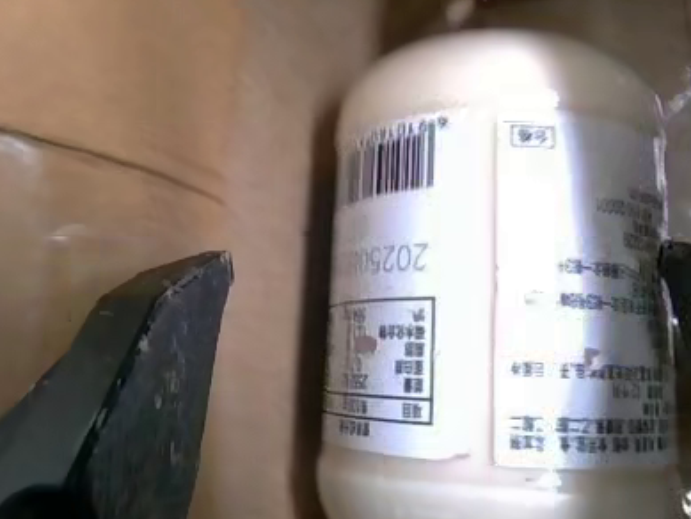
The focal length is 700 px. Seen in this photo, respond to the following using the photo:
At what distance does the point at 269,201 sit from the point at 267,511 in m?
0.050

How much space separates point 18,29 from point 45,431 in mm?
55

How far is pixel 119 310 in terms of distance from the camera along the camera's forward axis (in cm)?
7.5

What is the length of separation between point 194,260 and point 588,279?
5.4 cm

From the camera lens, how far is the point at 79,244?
9.4 centimetres

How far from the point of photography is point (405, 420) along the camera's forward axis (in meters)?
0.100

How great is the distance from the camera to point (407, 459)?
98 millimetres

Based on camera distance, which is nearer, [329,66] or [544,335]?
[544,335]

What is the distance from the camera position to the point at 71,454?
0.060 m

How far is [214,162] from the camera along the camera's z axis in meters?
0.112

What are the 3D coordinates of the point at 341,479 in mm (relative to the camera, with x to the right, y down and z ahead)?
(0, 32, 105)

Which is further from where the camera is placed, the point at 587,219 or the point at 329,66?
the point at 329,66

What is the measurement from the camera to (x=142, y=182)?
0.335 ft

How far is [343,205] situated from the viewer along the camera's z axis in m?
0.117

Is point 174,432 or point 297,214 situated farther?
point 297,214

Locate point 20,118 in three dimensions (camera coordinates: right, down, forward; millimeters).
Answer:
(-42, -18, 90)

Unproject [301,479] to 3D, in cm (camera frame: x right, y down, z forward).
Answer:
(-0.7, 3.7, 12.1)

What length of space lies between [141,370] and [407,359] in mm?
43

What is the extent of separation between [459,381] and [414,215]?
2.5 centimetres

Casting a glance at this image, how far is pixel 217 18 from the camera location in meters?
0.113

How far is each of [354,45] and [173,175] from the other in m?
0.049
